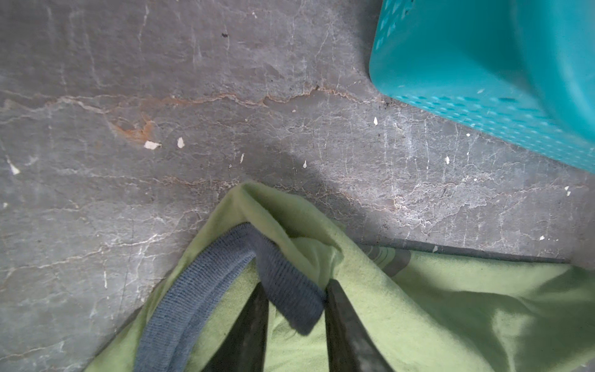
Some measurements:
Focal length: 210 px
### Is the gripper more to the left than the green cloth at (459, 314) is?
Yes

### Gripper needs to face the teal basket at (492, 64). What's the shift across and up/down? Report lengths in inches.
2.1 inches to the right, 3.5 inches up

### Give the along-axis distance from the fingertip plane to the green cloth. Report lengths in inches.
1.5 inches

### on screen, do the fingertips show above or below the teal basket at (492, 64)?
Below

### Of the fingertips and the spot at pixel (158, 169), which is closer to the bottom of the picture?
The fingertips

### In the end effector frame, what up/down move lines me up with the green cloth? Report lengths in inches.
2.9 inches down

